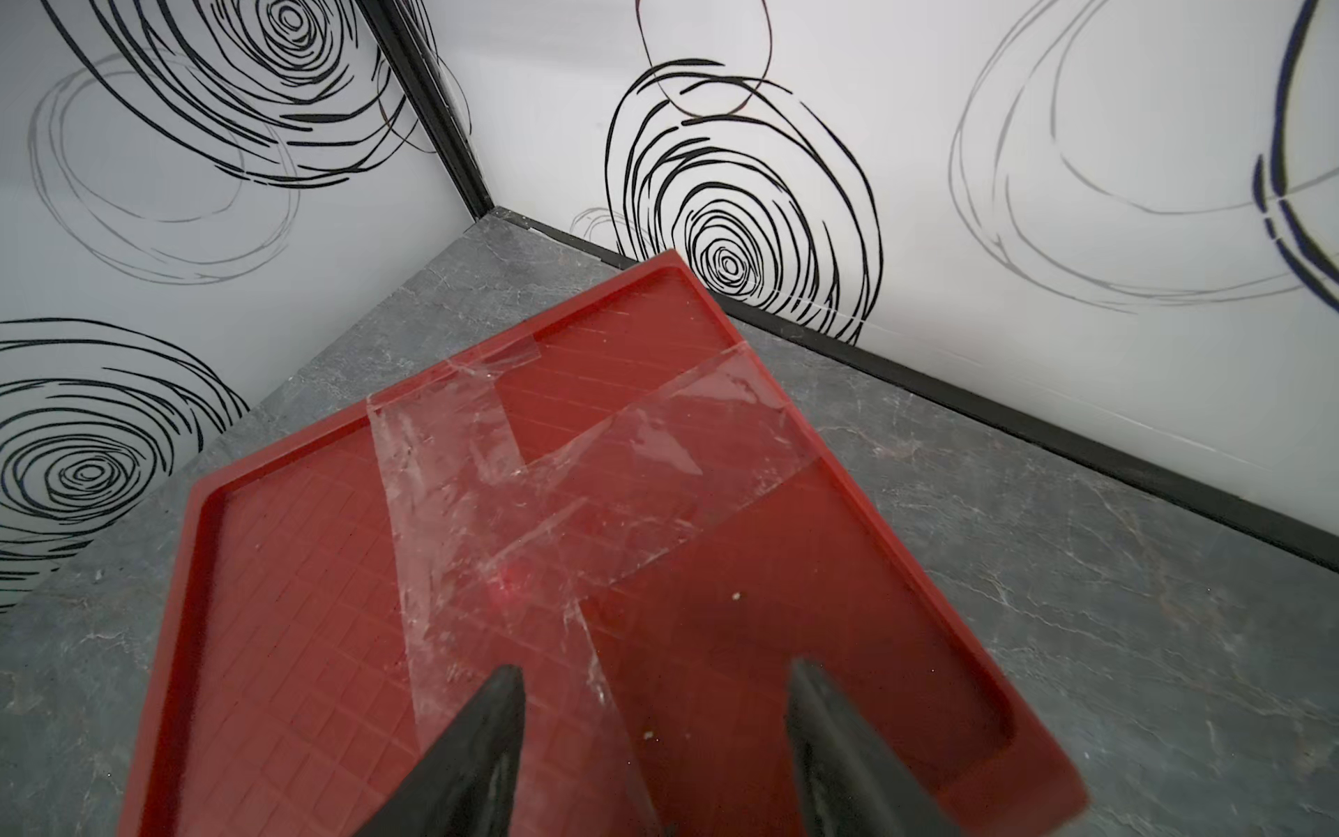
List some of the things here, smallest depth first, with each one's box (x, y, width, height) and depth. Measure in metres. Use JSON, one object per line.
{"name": "red plastic tray", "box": [119, 253, 967, 584], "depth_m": 0.123}
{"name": "clear plastic strip", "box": [368, 338, 448, 496], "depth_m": 0.134}

